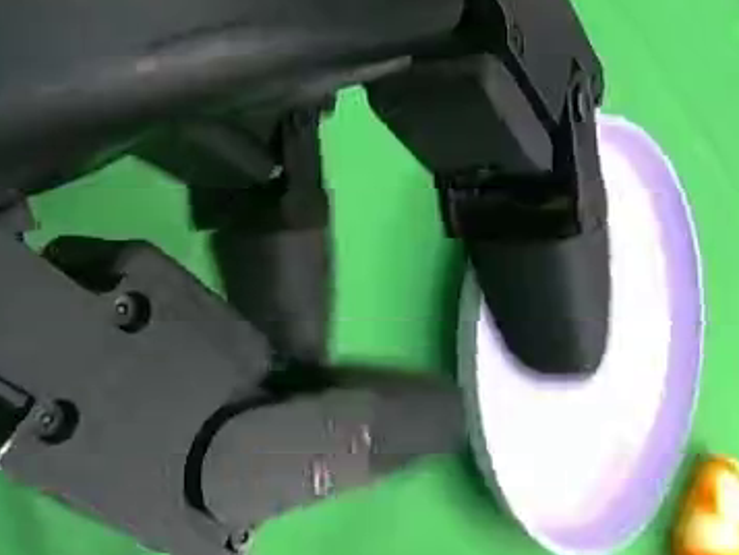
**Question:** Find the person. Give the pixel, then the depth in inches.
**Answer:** This photo doesn't show any person.

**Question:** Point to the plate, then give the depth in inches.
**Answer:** x=624, y=464, 15.6 inches

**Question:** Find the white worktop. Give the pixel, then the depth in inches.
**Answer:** I don't see the white worktop anywhere in the frame.

